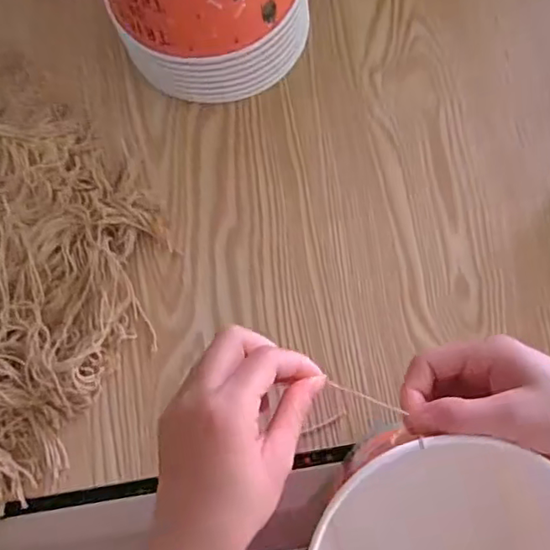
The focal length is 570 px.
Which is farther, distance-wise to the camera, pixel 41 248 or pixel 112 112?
pixel 112 112

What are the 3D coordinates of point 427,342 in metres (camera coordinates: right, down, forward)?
(0.121, 0.055, 0.440)

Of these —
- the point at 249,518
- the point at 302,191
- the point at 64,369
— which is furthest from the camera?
the point at 302,191

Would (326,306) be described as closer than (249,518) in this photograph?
No

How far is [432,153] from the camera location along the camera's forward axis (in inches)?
19.27

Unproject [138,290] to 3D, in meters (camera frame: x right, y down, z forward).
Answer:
(-0.110, 0.015, 0.476)

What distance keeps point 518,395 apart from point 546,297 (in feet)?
0.619

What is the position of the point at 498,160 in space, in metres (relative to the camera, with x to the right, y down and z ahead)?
(0.189, -0.093, 0.480)

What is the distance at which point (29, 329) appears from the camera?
1.489ft

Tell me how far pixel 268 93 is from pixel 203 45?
0.082 m

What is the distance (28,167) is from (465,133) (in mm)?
357

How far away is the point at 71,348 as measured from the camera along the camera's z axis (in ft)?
1.501

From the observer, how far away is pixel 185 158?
0.506 meters

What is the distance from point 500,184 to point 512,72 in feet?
0.357

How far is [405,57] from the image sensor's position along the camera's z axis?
0.517 metres

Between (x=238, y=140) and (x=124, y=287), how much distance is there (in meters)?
0.159

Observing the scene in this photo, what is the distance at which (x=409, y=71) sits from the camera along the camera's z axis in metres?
0.513

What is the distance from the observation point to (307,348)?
45.0cm

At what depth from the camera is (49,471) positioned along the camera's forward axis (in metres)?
0.440

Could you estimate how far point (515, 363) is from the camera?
295 mm

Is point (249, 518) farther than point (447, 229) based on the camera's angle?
No

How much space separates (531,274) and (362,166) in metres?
0.165

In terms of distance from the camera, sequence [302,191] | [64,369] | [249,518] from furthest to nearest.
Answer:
[302,191]
[64,369]
[249,518]
